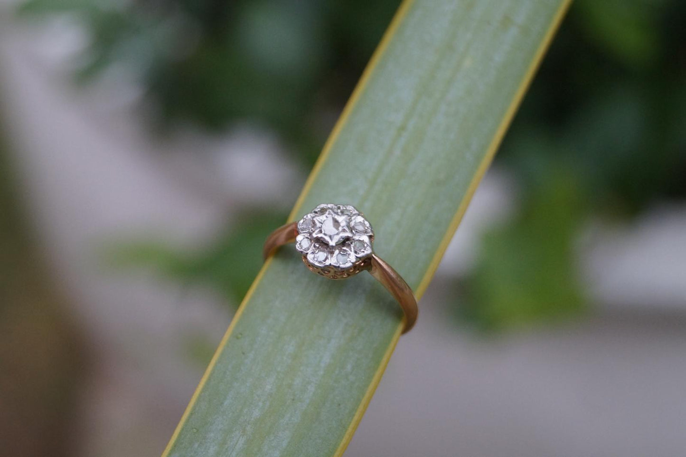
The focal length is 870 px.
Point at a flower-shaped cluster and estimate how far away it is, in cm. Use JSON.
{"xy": [334, 237], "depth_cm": 10.9}
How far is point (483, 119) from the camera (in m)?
0.112
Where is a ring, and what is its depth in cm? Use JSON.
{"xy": [342, 251], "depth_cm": 10.8}
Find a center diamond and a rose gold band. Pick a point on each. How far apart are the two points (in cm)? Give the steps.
Center diamond: pixel (333, 228), depth ≈ 11.0 cm
Rose gold band: pixel (371, 268), depth ≈ 11.0 cm
Offset in the image plane ≈ 0.7 cm
Depth offset = 11.0 - 11.0 = 0.0 cm
Straight-line distance = √(offset in the image plane² + depth offset²) = √(0.7² + 0.0²) = 0.7 cm
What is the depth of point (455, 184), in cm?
11.0
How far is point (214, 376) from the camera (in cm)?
10.2
